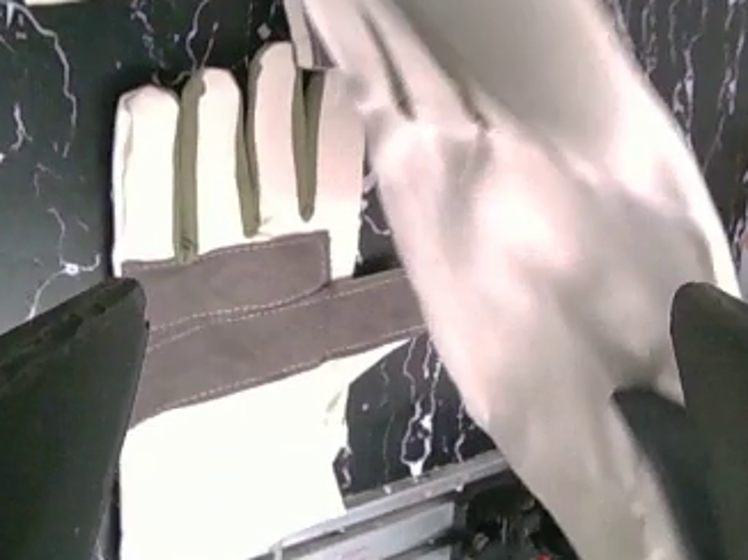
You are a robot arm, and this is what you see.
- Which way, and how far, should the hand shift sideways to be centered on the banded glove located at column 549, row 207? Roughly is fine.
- My estimate is 33 millimeters to the right.
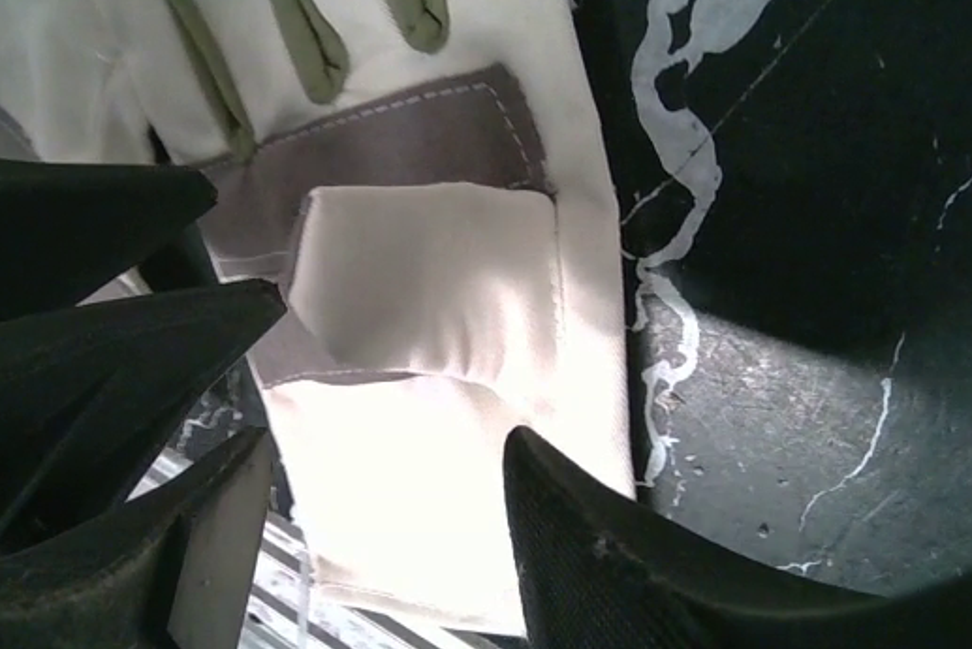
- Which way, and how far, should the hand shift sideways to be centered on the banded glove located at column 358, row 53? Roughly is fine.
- My estimate is 8 millimeters to the left.
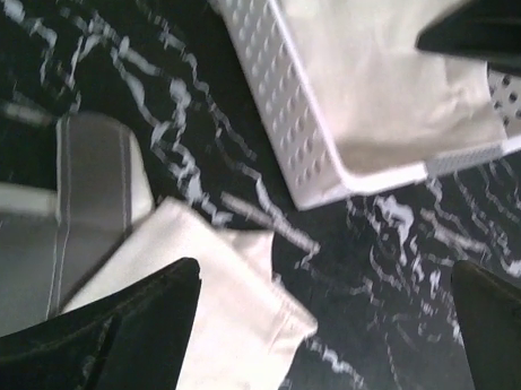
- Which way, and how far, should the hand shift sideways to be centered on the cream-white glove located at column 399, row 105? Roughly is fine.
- My estimate is 51 millimeters to the right.
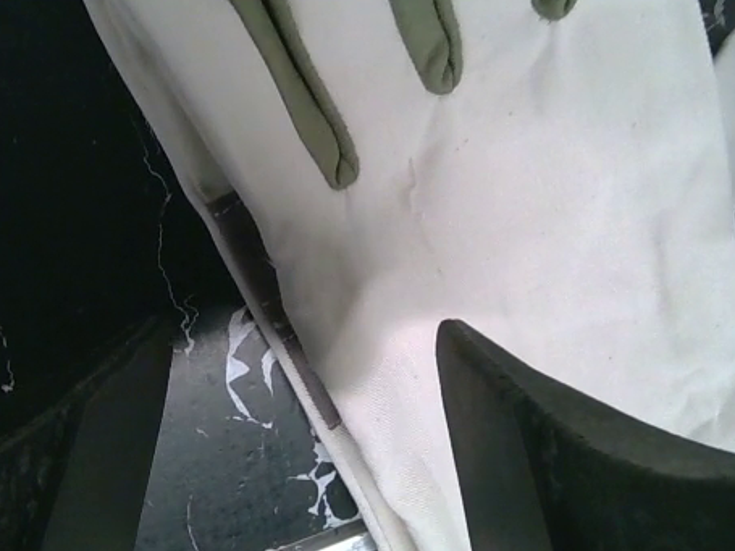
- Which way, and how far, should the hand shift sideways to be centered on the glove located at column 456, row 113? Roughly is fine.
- My estimate is 39 millimeters to the right.
